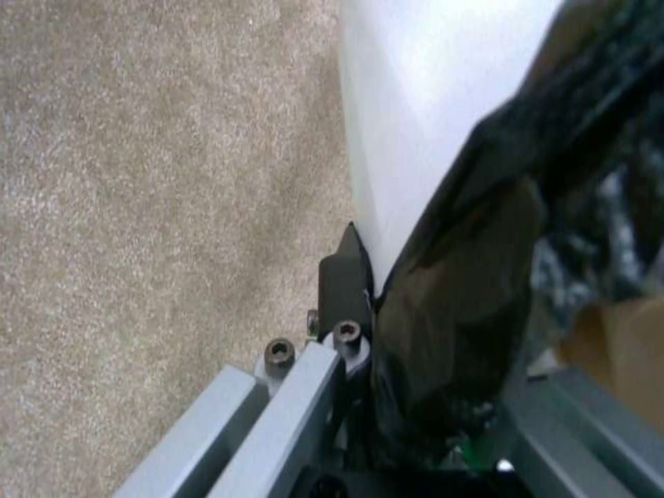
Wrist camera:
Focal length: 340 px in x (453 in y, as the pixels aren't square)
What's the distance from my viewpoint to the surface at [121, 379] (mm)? 288 mm
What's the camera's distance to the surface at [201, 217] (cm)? 33.4 cm
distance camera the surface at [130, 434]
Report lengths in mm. 293 mm
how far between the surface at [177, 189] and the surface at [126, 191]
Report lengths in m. 0.043 m
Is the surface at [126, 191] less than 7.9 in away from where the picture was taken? no
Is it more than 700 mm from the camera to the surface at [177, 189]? no
